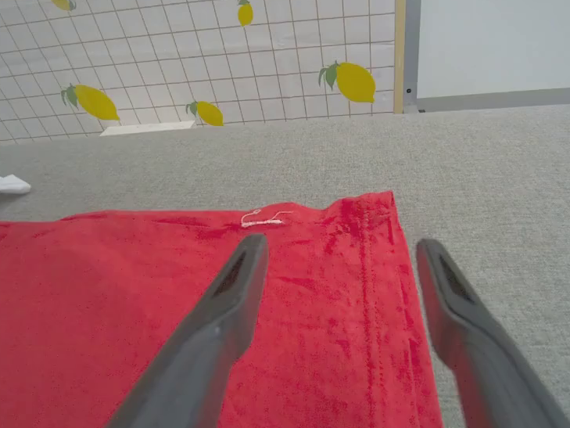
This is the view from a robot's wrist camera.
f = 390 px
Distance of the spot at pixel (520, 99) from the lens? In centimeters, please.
94.6 cm
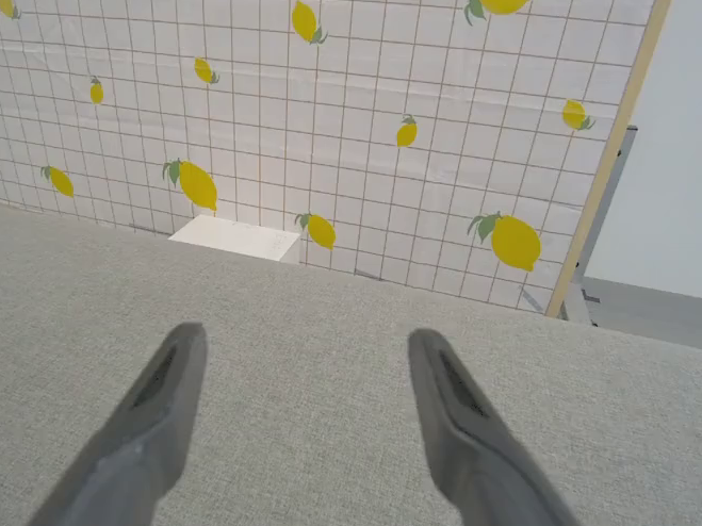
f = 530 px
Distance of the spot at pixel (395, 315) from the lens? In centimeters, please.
40.4 cm
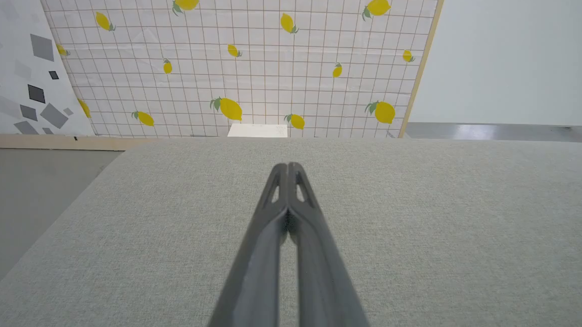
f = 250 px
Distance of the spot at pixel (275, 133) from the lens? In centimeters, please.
92.2 cm
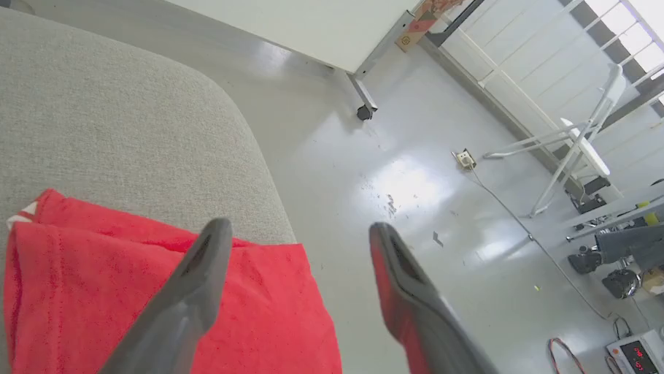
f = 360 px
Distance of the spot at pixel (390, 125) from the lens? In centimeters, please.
165.1 cm
